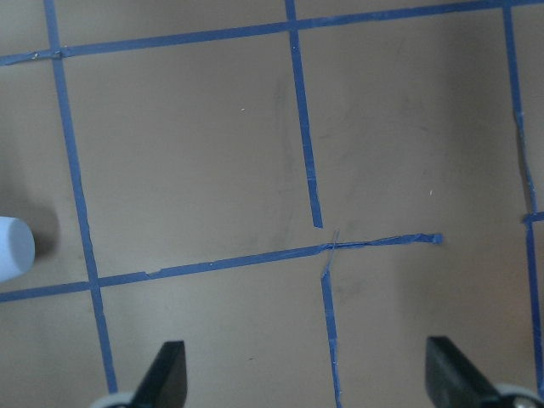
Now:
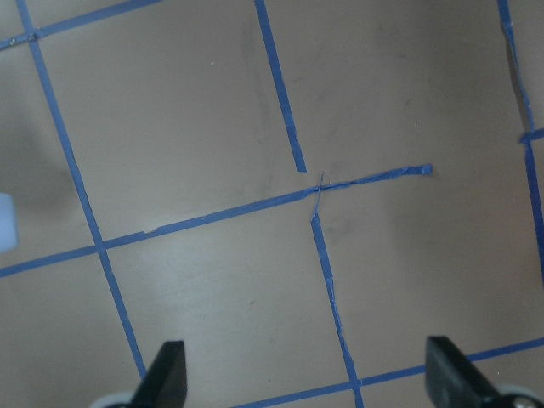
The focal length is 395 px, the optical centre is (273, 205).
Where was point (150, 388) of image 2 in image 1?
on the gripper
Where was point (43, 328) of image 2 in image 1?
[11, 370]
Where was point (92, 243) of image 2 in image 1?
[86, 279]
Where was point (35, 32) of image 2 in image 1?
[61, 50]
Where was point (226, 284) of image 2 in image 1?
[226, 336]
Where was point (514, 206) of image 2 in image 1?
[514, 282]
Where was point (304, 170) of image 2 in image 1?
[321, 226]
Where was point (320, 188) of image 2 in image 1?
[334, 245]
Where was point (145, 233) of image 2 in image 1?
[147, 273]
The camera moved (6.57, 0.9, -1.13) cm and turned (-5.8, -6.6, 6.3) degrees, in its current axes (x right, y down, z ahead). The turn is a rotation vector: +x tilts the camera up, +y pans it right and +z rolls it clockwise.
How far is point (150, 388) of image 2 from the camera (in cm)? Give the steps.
In image 1: it moves with the camera, so can't triangulate
Depth ≈ 11.3 cm
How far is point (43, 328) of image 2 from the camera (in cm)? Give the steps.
In image 1: (11, 370)
Lens distortion: small
Without the rotation = (11, 370) rotated by (5.8, 6.6, -6.3) degrees = (95, 339)
Parallax in x = 95 − 43 = 52 px
Pixels from centre = 95 − 273 = -178 px
Depth = (focal length × move right − pixels from centre × move ahead) ÷ parallax = (395 × 6.57 − (-178) × (-1.13)) ÷ 52 = (2595.15 − 201.14) ÷ 52 = 2394.01 ÷ 52 = 46.0 cm
